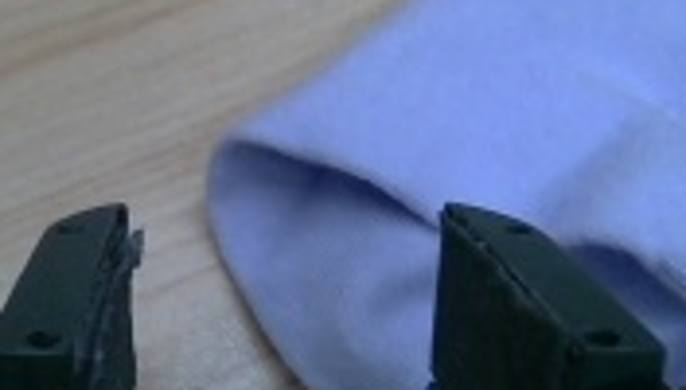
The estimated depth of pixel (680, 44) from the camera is 17 cm.
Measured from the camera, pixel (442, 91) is 14 cm away.
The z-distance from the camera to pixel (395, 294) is 13 cm.
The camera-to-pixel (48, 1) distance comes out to 15 cm.
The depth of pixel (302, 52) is 16 cm.
